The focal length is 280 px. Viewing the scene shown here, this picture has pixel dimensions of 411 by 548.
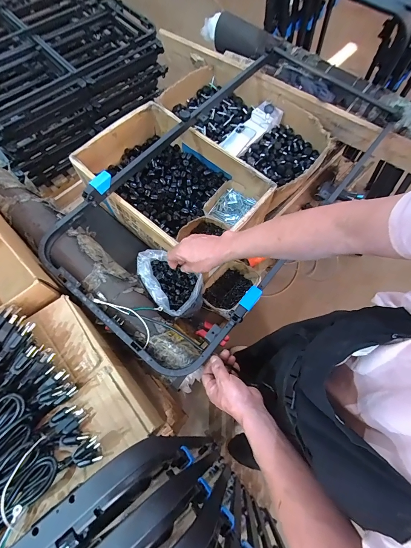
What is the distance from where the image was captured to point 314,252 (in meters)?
0.488

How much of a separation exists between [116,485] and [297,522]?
0.250 m

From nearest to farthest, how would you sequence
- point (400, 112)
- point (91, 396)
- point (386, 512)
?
point (386, 512) < point (91, 396) < point (400, 112)

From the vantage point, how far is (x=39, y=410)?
514 millimetres

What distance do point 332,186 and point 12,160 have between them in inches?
62.21

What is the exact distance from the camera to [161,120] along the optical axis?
949 millimetres

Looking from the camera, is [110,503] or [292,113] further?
[292,113]

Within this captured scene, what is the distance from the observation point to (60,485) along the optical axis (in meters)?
0.477

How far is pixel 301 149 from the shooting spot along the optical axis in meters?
1.005

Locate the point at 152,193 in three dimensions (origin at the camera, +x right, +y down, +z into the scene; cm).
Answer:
(-17.5, -26.5, 92.8)

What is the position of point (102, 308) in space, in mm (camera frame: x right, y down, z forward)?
(-234, 79, 637)

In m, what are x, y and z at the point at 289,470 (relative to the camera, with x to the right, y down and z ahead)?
(0.130, 0.303, 0.432)

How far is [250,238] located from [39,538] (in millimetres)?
519

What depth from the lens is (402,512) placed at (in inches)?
9.49

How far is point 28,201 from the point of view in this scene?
75.4 centimetres

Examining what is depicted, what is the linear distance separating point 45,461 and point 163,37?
144.4 centimetres

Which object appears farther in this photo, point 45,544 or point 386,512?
point 45,544

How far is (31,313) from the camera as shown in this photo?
58.8 centimetres

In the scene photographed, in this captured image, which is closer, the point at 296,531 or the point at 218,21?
the point at 296,531

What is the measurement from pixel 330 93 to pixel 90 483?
46.08 inches

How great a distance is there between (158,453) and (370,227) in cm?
46.1

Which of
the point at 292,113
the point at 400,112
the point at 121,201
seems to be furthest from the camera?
the point at 292,113

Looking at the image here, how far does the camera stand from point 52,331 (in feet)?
1.886
